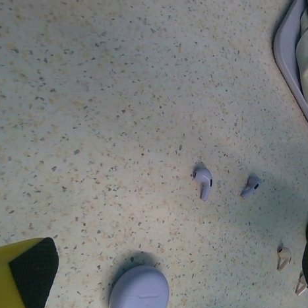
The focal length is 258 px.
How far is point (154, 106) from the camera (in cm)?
22.3
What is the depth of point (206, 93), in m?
0.262
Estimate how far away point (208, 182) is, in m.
0.244
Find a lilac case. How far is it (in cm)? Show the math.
Pixel: (140, 294)
Opposite edges: (112, 291), (169, 291)
Apparent span = 169 - 112 = 57 px
Physical span ≈ 4.6 cm
Distance from the camera = focal length × physical span / apparent span = 258 × 4.6 / 57 = 20.8 cm
